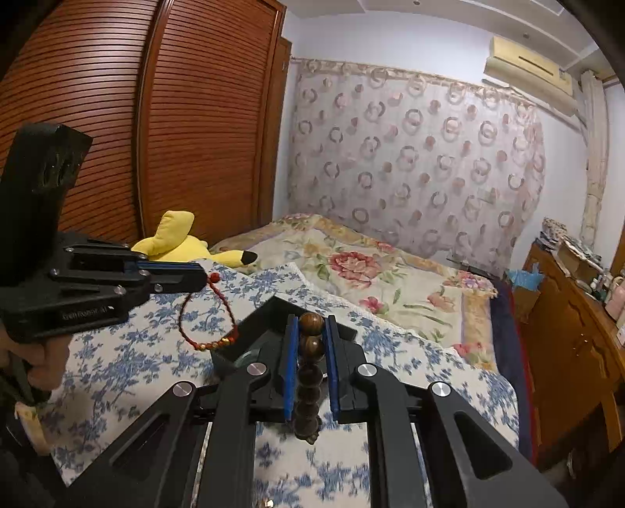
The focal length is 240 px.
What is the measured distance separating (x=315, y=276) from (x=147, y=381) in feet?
2.689

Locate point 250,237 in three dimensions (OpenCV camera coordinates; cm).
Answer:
(-30.3, -13.0, 116.9)

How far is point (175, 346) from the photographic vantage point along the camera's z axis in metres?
0.289

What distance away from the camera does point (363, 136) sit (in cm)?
180.3

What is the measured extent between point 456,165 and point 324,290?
1.544 m

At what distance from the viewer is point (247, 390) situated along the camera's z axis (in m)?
0.068

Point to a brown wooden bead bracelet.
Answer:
[311, 344]

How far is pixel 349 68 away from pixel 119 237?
2.113m

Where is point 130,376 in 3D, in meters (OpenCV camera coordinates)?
(-0.239, 0.148, 0.225)

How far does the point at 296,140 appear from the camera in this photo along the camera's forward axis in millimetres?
2070

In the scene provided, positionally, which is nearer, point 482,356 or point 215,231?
point 482,356

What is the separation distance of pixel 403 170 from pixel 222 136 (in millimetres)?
1436

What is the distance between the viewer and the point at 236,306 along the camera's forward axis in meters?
0.387

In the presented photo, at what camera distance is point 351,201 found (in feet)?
6.829

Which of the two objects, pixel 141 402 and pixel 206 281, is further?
pixel 141 402

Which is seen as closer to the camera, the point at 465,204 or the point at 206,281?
the point at 206,281

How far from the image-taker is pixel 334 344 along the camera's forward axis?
0.096 meters

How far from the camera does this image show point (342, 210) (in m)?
2.153
